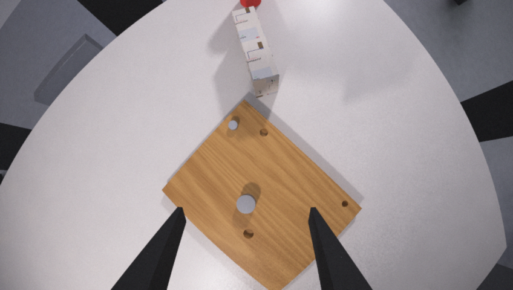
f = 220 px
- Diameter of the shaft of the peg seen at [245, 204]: 2.0 centimetres
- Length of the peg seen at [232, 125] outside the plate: 0.6 centimetres
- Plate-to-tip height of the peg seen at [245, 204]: 1.4 centimetres
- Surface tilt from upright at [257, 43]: 90 degrees
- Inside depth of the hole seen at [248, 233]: 0.6 centimetres
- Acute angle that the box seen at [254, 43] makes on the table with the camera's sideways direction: 74 degrees
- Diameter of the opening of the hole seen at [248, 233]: 1.2 centimetres
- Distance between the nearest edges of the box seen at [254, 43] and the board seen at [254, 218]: 1.3 centimetres
